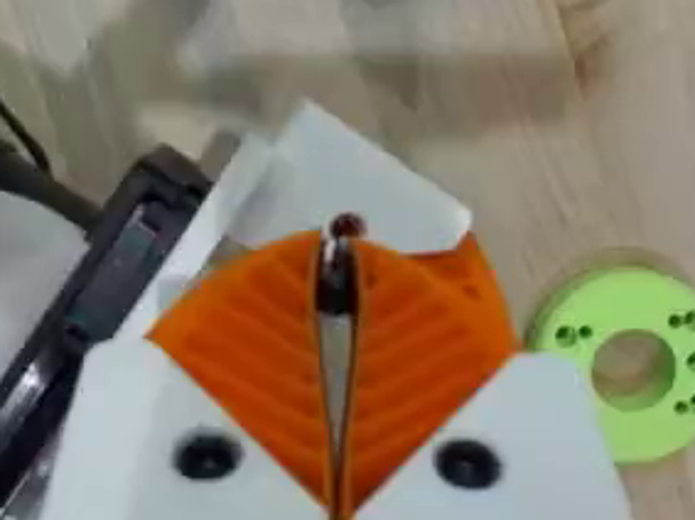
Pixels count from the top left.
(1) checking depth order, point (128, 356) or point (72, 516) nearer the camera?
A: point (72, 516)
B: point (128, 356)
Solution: A
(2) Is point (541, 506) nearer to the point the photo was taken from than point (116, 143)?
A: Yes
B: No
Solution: A
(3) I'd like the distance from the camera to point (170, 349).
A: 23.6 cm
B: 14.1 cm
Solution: B
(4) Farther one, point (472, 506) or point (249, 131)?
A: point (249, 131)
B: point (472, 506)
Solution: A
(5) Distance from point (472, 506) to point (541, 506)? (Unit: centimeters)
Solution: 0.9 cm
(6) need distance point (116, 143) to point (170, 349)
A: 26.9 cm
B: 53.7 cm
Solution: A
